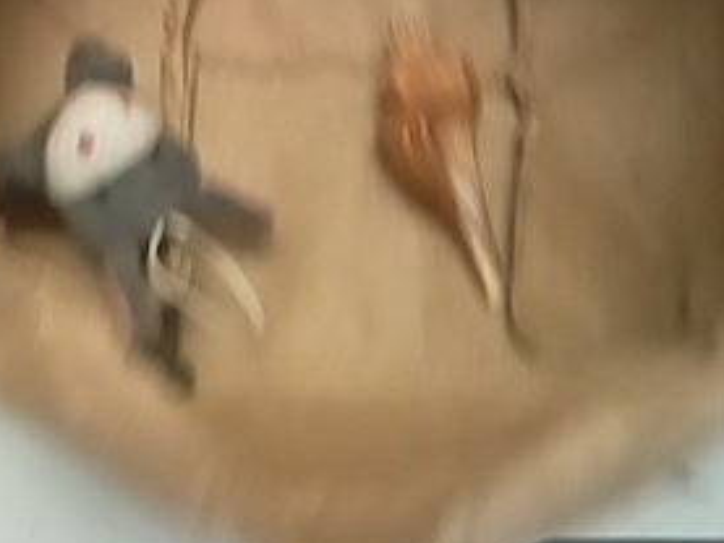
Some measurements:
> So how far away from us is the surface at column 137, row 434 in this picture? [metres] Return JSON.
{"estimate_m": 0.146}
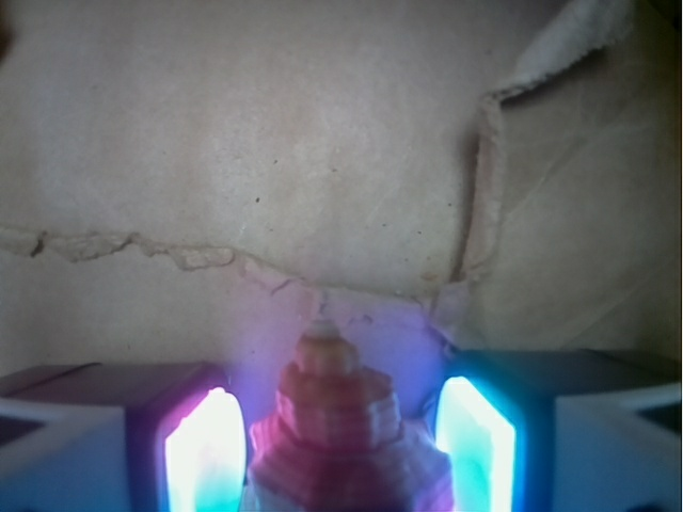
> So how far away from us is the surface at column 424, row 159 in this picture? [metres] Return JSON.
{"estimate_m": 0.074}
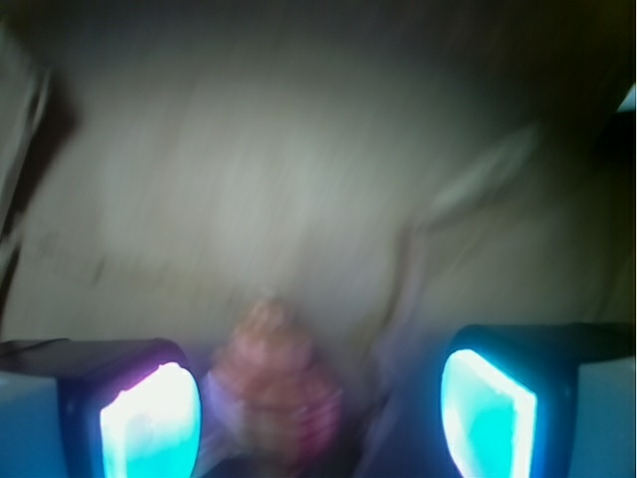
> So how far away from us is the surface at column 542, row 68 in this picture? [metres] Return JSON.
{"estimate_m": 0.107}
